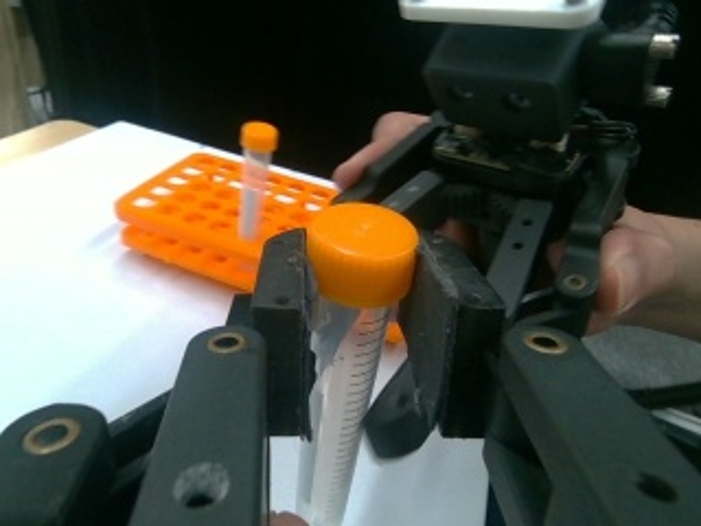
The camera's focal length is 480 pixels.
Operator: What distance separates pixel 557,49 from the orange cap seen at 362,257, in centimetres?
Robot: 9.6 cm
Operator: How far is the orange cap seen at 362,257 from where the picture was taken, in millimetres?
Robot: 88 mm
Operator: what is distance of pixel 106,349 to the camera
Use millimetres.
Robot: 292 mm
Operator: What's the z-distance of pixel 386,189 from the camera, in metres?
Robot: 0.188 m
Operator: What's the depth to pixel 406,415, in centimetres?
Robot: 12.2 cm
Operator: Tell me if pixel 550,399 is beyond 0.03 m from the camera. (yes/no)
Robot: Yes
